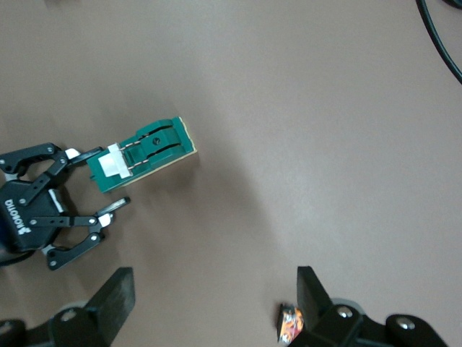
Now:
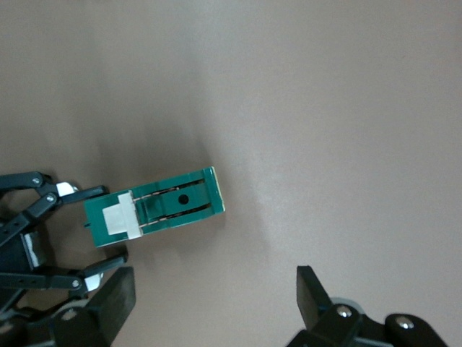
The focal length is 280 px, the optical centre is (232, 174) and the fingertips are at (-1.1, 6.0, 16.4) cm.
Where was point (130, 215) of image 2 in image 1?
[119, 159]
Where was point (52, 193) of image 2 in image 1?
[63, 157]
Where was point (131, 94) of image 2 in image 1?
[111, 75]
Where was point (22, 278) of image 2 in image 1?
[52, 219]
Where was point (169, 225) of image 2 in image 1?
[152, 166]
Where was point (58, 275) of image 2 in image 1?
[78, 216]
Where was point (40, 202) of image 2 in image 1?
[55, 164]
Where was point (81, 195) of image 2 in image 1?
[85, 156]
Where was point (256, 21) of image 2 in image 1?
out of view
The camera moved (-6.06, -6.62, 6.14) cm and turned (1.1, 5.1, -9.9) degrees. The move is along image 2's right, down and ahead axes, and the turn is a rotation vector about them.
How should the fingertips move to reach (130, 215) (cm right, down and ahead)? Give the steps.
In image 1: (119, 159)
Lens distortion: small
Without the rotation = (119, 159) rotated by (-1.1, -5.1, 9.9) degrees = (93, 142)
Shift in y = 142 - 215 = -73 px
Pixels from centre = 142 - 174 = -32 px
Depth = (focal length * move down - pixels from centre * move ahead) / shift = (280 * (-6.62) - (-32) * 6.14) / (-73) = (-1853.6 - (-196.48)) / (-73) = -1657.12 / (-73) = 22.7 cm
Right of the camera = (x - centre x) * depth / focal length = (130 - 232) * 22.7 / 280 = -8.3 cm
Down from the camera = (y - centre y) * depth / focal length = (215 - 174) * 22.7 / 280 = 3.3 cm
Offset = (right, down, depth) - fingertips = (-8.3, 3.3, 22.7) - (-1.1, 6.0, 16.4) = (-7.2, -2.7, 6.3) cm
If I closed now, would that point be between the fingertips? no
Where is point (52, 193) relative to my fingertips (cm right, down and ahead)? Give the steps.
In image 1: (63, 157)
Lens distortion: small
Without the rotation = (63, 157) rotated by (-1.1, -5.1, 9.9) degrees = (33, 129)
Shift in y = 129 - 193 = -64 px
Pixels from centre = 129 - 174 = -45 px
Depth = (focal length * move down - pixels from centre * move ahead) / shift = (280 * (-6.62) - (-45) * 6.14) / (-64) = (-1853.6 - (-276.3)) / (-64) = -1577.3 / (-64) = 24.6 cm
Right of the camera: about -16.1 cm
Down from the camera: about 1.7 cm
Offset = (right, down, depth) - fingertips = (-16.1, 1.7, 24.6) - (-1.1, 6.0, 16.4) = (-15.0, -4.3, 8.2) cm
If I closed now, would that point be between the fingertips? no
